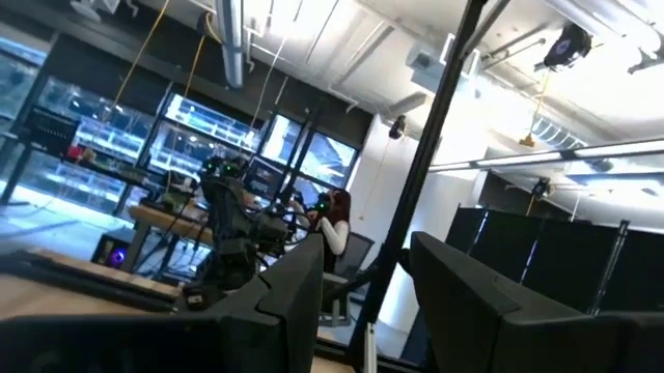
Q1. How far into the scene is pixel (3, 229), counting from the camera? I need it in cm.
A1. 289.3

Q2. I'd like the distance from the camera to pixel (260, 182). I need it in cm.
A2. 367.6

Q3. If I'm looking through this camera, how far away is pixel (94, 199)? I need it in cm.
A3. 404.8

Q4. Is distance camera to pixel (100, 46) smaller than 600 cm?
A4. yes

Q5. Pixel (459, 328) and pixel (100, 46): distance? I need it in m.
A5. 5.604

